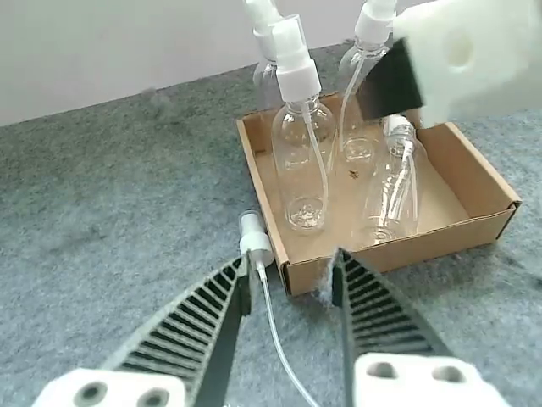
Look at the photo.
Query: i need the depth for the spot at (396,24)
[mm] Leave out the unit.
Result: 124
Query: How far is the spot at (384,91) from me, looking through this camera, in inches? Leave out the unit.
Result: 5.6
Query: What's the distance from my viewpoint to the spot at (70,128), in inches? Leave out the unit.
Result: 16.0
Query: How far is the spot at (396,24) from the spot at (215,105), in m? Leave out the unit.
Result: 0.300
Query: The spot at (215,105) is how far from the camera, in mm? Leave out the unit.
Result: 403
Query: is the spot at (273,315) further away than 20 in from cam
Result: no
